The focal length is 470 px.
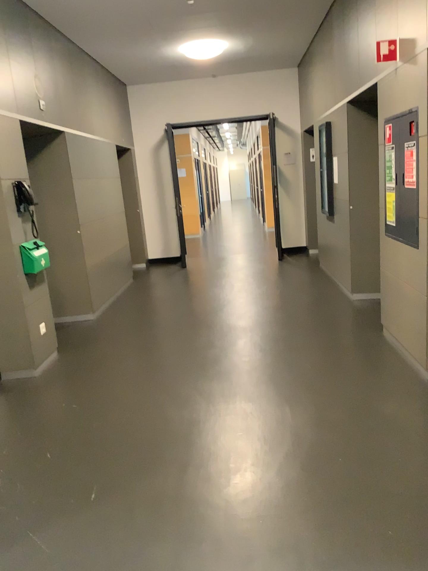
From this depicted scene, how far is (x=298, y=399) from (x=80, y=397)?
157 centimetres

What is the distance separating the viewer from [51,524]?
2145 millimetres

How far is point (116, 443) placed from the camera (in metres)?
2.76

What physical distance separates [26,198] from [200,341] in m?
1.94

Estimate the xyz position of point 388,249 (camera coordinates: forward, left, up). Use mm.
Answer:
(3924, -1434, 282)

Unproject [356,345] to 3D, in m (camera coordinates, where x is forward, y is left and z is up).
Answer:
(3.92, -1.17, -0.51)

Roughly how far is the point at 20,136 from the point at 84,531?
310 cm

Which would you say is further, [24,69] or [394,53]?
[24,69]

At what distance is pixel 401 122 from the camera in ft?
10.7

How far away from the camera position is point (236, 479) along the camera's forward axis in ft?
7.67

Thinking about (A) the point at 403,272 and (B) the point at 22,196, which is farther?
(B) the point at 22,196

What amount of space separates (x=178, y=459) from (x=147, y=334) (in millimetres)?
2268

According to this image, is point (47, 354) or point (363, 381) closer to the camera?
point (363, 381)

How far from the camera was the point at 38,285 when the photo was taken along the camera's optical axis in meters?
4.03

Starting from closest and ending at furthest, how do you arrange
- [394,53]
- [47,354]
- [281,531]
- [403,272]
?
[281,531], [394,53], [403,272], [47,354]

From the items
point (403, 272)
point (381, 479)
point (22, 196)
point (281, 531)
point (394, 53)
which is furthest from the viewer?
point (22, 196)

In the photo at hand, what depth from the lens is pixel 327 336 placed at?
4191 millimetres

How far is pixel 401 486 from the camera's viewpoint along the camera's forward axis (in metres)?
2.19

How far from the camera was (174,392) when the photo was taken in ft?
11.1

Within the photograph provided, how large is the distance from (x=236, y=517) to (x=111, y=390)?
1.68m

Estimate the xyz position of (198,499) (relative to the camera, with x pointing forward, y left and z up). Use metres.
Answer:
(2.22, 0.08, -1.01)

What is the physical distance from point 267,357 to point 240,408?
0.88 metres

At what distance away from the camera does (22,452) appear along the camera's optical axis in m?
2.76
